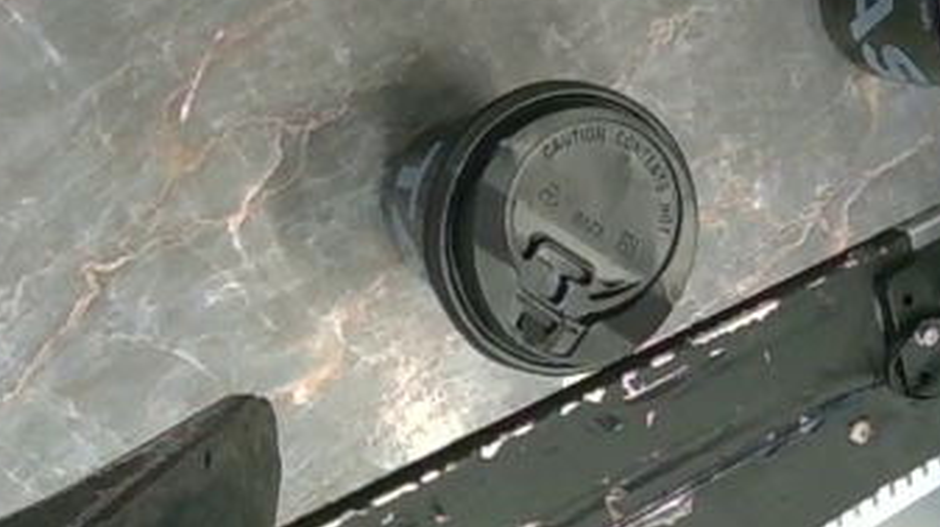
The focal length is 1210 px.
- In this image, is the black lid at (564, 227) narrower than 0.05 m? True or false?
- False
- Depth estimate for the black lid at (564, 227), please. (Unit: m)
- 0.361 m
